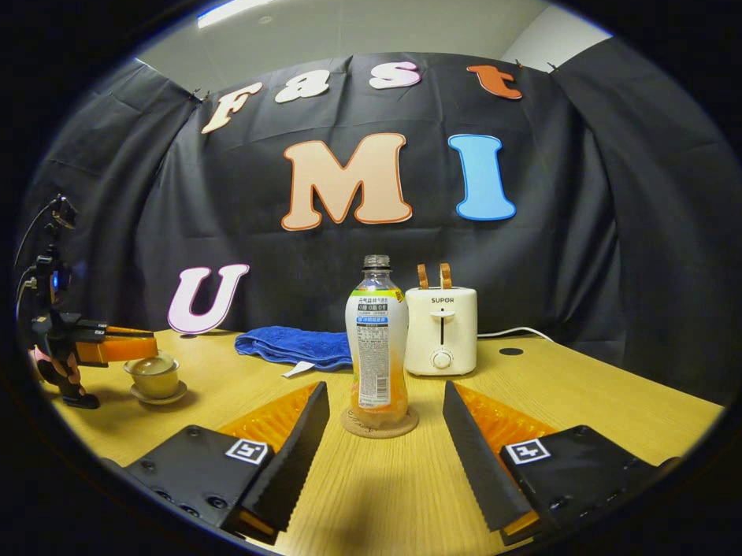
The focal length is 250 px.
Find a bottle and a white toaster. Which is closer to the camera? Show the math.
Bottle: at (375, 309), depth: about 22.3 cm
White toaster: at (441, 350), depth: about 39.3 cm
Compare the depths: 22.3 < 39.3
Answer: bottle
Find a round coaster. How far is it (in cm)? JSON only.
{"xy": [350, 423], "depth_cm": 25.6}
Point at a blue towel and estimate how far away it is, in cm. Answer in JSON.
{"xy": [283, 344], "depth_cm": 51.0}
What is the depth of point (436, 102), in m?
0.662
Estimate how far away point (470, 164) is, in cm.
63.6
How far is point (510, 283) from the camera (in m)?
0.623
